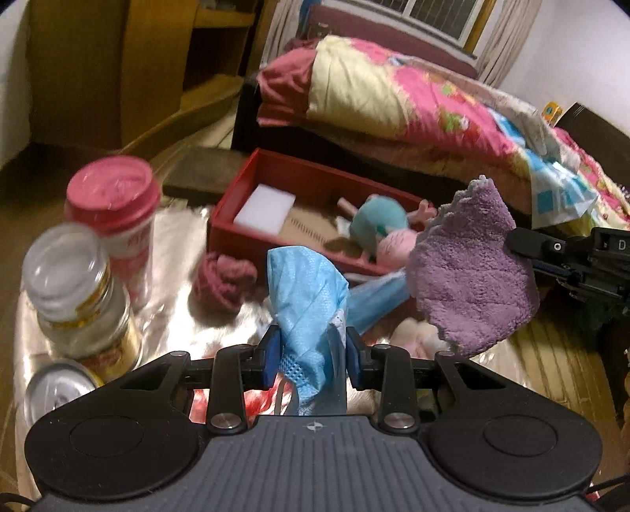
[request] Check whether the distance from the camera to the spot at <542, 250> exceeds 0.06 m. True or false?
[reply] true
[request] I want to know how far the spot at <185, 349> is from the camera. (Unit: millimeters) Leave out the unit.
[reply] 249
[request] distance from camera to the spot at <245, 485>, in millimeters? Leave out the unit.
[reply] 42
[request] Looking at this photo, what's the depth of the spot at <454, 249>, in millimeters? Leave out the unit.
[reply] 180
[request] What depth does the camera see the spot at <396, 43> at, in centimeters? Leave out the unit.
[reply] 202.2
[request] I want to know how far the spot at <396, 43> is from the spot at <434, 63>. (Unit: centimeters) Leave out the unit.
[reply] 40.4
